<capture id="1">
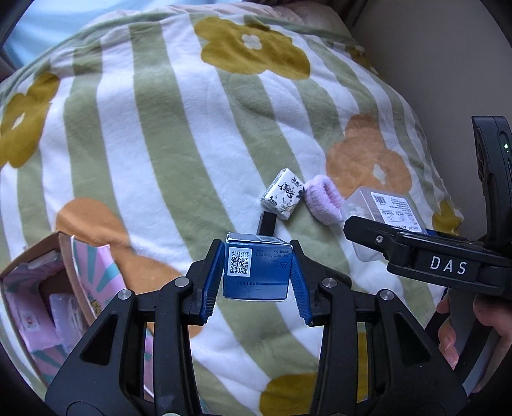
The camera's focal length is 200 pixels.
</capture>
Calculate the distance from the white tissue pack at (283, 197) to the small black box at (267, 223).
0.044 m

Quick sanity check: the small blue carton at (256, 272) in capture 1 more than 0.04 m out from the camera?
yes

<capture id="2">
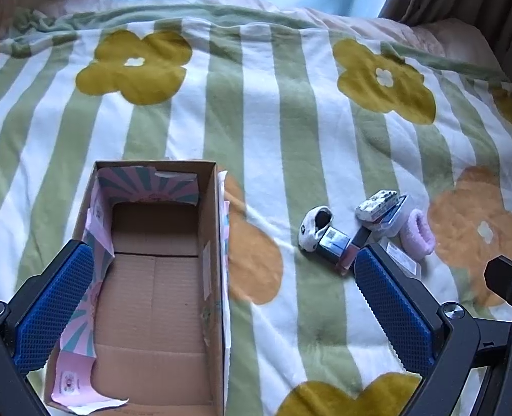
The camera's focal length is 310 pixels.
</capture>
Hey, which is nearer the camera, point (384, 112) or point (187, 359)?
point (187, 359)

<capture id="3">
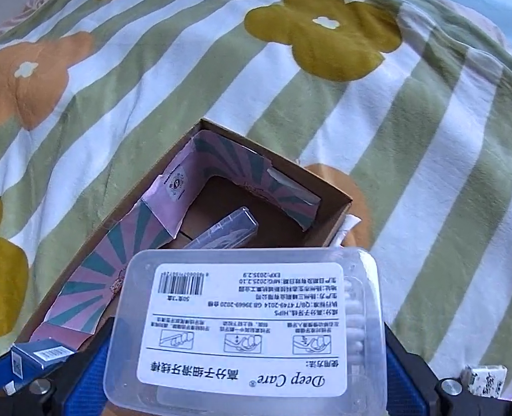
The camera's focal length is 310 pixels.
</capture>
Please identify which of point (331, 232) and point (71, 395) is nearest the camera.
point (71, 395)

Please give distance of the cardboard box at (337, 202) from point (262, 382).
0.208 m

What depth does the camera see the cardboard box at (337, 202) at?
0.262 m

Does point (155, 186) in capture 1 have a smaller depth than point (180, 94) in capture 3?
yes

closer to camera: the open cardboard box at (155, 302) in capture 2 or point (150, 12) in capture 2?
the open cardboard box at (155, 302) in capture 2

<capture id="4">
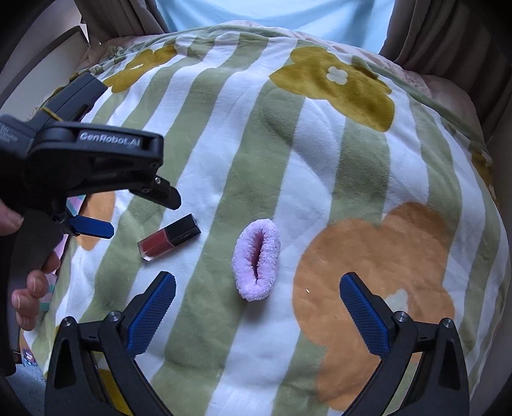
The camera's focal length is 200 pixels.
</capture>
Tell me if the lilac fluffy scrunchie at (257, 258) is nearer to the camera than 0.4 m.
yes

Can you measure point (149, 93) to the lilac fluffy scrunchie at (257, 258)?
0.403 m

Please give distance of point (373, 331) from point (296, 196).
0.183 m

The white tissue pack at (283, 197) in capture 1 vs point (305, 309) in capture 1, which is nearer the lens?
point (305, 309) in capture 1

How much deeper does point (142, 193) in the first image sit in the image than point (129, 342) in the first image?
0.192 m

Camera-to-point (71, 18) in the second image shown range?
0.665 m

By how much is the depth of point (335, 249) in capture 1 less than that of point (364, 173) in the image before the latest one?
0.049 m

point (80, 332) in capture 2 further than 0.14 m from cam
yes

